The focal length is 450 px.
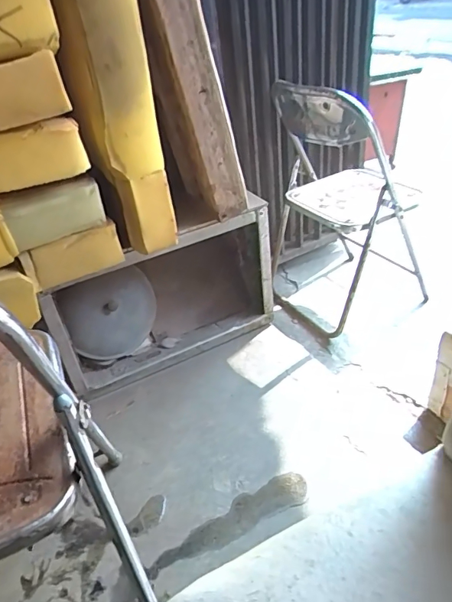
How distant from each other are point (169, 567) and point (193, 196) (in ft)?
2.855

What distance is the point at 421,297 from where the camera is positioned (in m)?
1.717

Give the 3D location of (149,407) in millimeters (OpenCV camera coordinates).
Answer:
(-204, 283, 1193)

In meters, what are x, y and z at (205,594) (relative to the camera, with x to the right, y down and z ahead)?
(-0.025, 0.358, 0.546)

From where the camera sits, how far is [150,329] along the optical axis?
1288 millimetres

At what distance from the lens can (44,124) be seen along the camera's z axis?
80.0 centimetres

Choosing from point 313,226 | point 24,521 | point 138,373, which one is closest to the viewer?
point 24,521

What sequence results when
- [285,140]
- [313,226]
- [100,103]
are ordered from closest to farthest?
[100,103] → [285,140] → [313,226]

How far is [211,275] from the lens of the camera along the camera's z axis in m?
1.397

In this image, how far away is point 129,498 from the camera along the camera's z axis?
990mm

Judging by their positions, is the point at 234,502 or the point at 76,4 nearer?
the point at 76,4

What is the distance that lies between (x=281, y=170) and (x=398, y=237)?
516 mm

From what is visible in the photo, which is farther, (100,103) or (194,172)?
(194,172)

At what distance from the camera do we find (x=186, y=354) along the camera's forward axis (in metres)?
1.322

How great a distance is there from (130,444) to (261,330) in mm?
531

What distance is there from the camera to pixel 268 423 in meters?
1.121

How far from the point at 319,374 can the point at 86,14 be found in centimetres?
98.7

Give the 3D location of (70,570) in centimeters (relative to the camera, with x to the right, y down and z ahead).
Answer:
(-30.1, 52.3, 86.9)

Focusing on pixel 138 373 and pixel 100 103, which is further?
pixel 138 373

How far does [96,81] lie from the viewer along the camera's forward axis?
81.3 centimetres

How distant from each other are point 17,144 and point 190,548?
83.0cm

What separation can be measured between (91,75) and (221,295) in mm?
749

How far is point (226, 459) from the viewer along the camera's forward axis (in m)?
1.046
